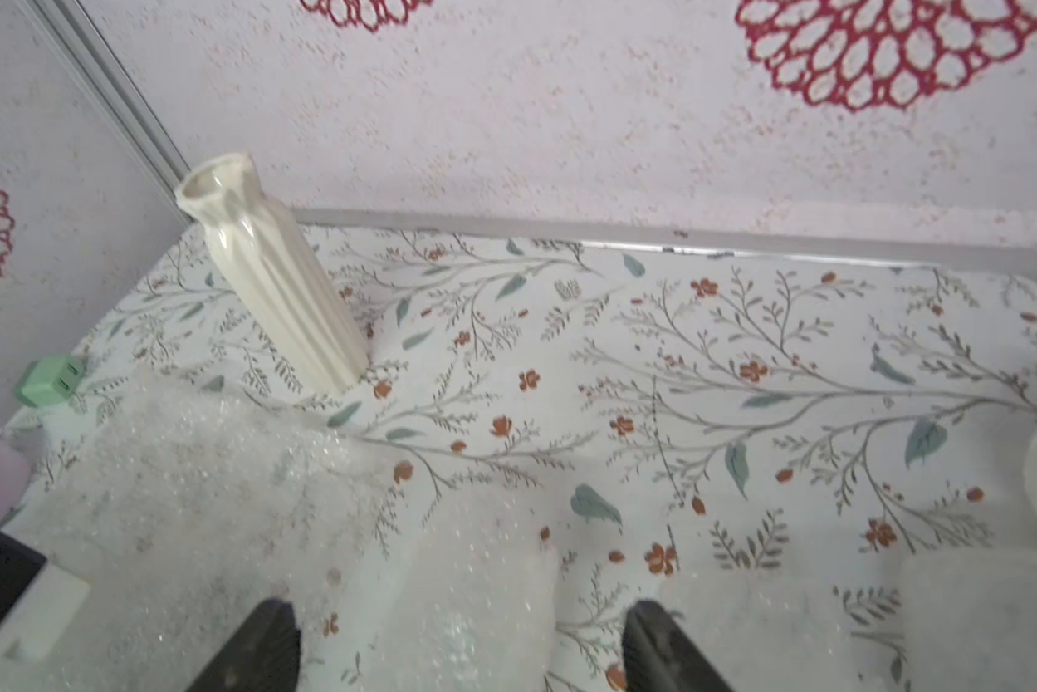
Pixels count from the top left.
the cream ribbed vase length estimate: 186 millimeters
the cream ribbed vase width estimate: 56 millimeters
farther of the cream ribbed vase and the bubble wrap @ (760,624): The cream ribbed vase
